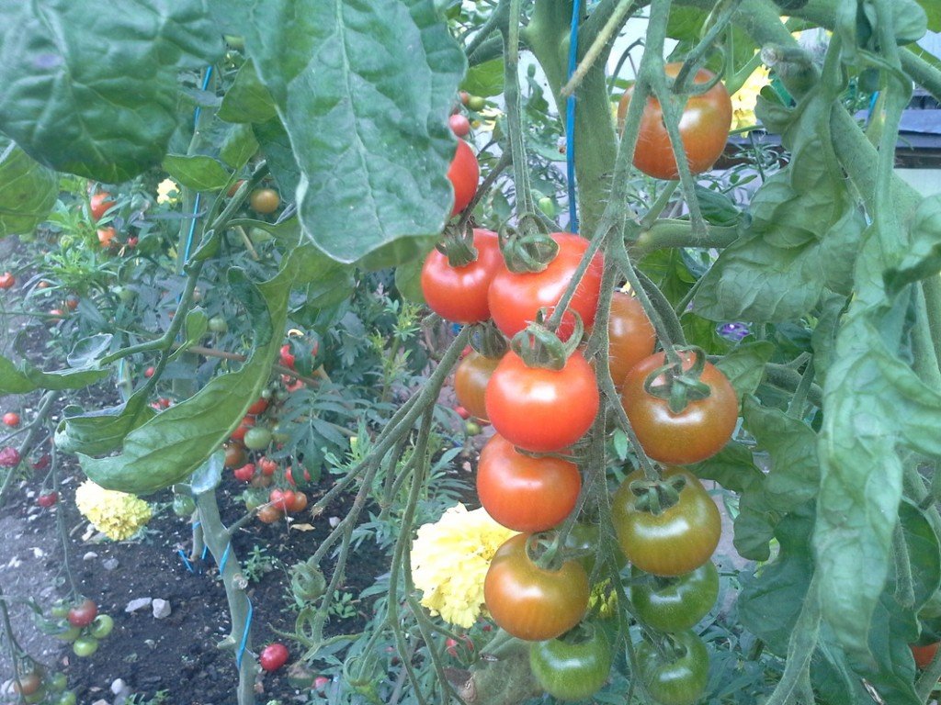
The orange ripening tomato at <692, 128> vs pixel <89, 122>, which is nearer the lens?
pixel <89, 122>
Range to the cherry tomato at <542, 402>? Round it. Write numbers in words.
thirty-three centimetres
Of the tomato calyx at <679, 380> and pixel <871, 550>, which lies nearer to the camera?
pixel <871, 550>
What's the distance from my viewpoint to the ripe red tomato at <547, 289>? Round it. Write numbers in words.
thirty-three centimetres
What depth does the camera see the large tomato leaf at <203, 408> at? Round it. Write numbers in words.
thirty-six centimetres
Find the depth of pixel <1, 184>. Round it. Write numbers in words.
thirty-six centimetres
